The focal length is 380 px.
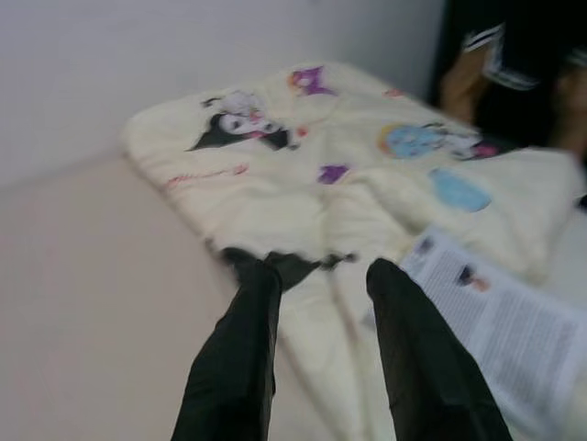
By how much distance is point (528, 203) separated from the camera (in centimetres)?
50.6

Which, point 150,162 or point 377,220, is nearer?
point 377,220

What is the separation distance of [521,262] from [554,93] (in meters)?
0.749

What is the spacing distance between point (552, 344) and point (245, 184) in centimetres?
46.0

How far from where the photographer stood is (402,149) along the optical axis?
0.718m

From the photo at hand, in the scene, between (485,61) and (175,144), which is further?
(485,61)

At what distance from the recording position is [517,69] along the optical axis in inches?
35.33

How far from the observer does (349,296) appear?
1.441 feet

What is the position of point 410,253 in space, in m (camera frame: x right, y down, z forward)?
(0.132, 0.040, 0.438)

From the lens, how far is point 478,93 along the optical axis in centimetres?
93.5

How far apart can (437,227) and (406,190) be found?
0.067 metres

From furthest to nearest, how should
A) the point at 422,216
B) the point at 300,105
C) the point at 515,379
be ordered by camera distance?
the point at 300,105 → the point at 422,216 → the point at 515,379

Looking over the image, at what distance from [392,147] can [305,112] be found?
0.217 meters

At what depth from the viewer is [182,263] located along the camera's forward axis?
56.9 cm

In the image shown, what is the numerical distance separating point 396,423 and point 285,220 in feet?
1.579

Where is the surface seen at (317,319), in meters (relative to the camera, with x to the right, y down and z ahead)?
(0.025, 0.118, 0.441)

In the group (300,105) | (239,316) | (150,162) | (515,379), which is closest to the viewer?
(239,316)

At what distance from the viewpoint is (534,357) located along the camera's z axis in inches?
14.92

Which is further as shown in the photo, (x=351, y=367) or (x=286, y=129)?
(x=286, y=129)

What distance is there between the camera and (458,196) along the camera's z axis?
49.8 centimetres

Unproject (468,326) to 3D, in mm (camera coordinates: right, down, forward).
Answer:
(179, 113, 392)

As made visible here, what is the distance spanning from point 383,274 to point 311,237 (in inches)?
17.10

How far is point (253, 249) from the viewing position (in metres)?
0.518
